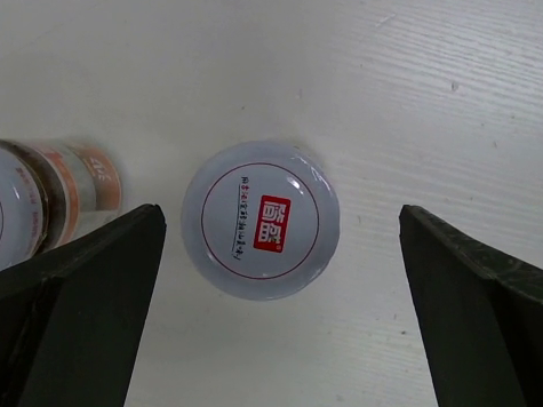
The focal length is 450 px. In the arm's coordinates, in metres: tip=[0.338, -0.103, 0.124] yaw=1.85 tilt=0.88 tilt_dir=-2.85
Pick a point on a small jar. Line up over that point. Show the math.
Small jar: pixel (9, 199)
Going straight down, the gripper lands at: (282, 208)
Gap right in the image: about -0.105 m
Gap up in the image: about 0.004 m
Image right, in the arm's axes = (cos(yaw), sin(yaw)) = (cos(1.85), sin(1.85)) = (-0.276, 0.961)
Image up, in the arm's axes = (-sin(yaw), cos(yaw)) = (-0.961, -0.276)
Move = gap right * image right + gap up * image up = -0.105 * (-0.276, 0.961) + 0.004 * (-0.961, -0.276) = (0.025, -0.102) m
New position = tip + move = (0.338, -0.103) + (0.025, -0.102) = (0.363, -0.205) m
Distance to move = sqrt(0.025^2 + (-0.102)^2) = 0.105 m
Lined up before moving (within 0.02 m)? 0.105 >= 0.02, so no
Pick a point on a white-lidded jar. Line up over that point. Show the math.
White-lidded jar: pixel (261, 216)
Going straight down, the gripper lands at: (282, 208)
Gap right in the image: about -0.008 m
Gap up in the image: about -0.003 m
Image right, in the arm's axes = (cos(yaw), sin(yaw)) = (cos(1.85), sin(1.85)) = (-0.276, 0.961)
Image up, in the arm's axes = (-sin(yaw), cos(yaw)) = (-0.961, -0.276)
Move = gap right * image right + gap up * image up = -0.008 * (-0.276, 0.961) + (-0.003) * (-0.961, -0.276) = (0.005, -0.007) m
New position = tip + move = (0.338, -0.103) + (0.005, -0.007) = (0.343, -0.110) m
Distance to move = sqrt(0.005^2 + (-0.007)^2) = 0.009 m
Lined up before moving (within 0.02 m)? 0.009 < 0.02, so yes
